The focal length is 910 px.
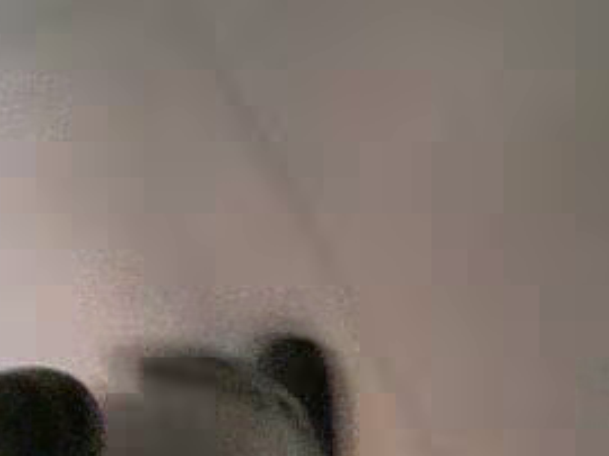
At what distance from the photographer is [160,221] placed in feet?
1.95

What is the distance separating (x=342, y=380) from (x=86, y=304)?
0.17m

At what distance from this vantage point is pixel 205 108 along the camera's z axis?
595mm

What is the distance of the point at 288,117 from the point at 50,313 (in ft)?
0.66

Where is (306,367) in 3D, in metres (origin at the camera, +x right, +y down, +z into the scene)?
(0.001, 0.090, 0.580)

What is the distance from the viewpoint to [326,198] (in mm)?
588

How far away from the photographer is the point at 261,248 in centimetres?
58.8

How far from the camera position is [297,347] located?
22.90 inches

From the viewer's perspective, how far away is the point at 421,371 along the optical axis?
58.0 centimetres

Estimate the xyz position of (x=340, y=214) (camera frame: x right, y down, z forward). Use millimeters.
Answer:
(23, -8, 587)

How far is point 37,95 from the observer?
0.60m

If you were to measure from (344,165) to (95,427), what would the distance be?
0.49 m

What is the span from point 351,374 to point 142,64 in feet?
0.79

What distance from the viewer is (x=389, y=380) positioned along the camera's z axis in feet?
1.91

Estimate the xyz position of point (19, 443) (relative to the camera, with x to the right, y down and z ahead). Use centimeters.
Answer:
(-2.7, 2.0, 8.4)

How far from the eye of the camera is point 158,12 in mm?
598

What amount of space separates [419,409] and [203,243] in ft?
0.58

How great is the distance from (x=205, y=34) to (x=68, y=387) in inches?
20.34
